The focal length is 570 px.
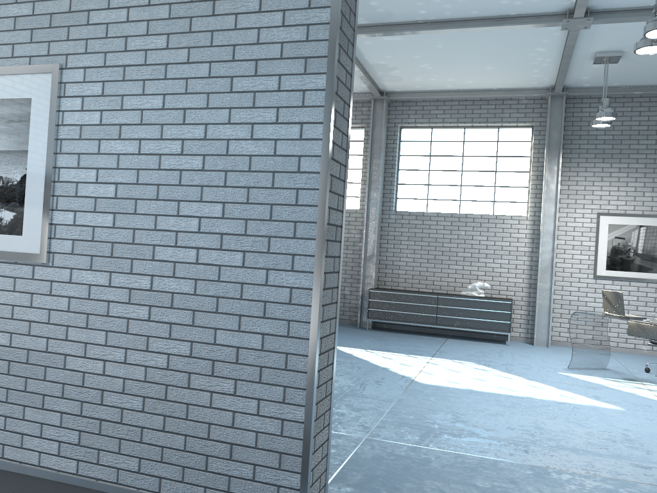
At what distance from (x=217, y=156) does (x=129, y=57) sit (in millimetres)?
702

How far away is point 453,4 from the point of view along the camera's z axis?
6.16 metres

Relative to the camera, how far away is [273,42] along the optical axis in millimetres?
2537

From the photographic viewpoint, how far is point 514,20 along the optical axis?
6.34 meters

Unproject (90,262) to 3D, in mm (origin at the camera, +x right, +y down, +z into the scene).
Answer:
(-1172, 77, 2805)

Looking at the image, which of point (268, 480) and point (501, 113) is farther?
point (501, 113)

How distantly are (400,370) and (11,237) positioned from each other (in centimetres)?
434

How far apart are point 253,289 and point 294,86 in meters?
0.91

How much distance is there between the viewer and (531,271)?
9.06 meters

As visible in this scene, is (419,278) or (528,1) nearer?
(528,1)

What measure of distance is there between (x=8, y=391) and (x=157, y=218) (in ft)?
4.10

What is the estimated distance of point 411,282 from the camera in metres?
9.63

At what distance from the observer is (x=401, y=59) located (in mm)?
7978

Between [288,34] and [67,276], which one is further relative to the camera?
[67,276]

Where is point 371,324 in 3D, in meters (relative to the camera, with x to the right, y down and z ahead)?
(0.73, 1.31, 9.53)

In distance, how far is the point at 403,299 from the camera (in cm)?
914

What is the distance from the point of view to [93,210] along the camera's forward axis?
9.21ft

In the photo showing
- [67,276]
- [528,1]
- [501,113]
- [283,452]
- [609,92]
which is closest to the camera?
[283,452]

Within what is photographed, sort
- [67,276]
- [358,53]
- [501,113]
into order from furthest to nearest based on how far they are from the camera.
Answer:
[501,113]
[358,53]
[67,276]

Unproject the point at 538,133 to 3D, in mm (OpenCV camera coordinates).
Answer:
(3352, -1807, 9078)

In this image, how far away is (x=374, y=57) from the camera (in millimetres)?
7969

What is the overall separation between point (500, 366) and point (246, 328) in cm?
505

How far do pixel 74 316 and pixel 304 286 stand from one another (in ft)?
4.03
